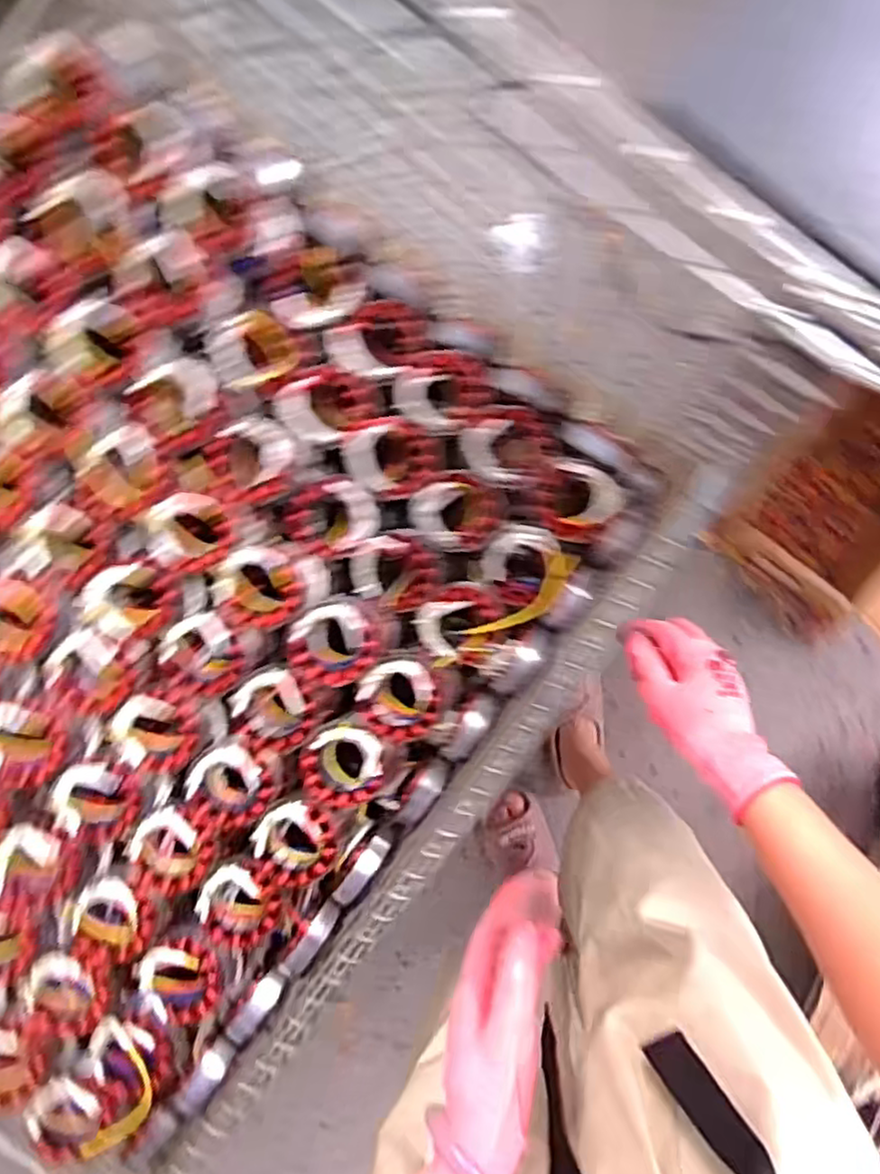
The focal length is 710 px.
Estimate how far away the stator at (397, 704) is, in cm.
73.6
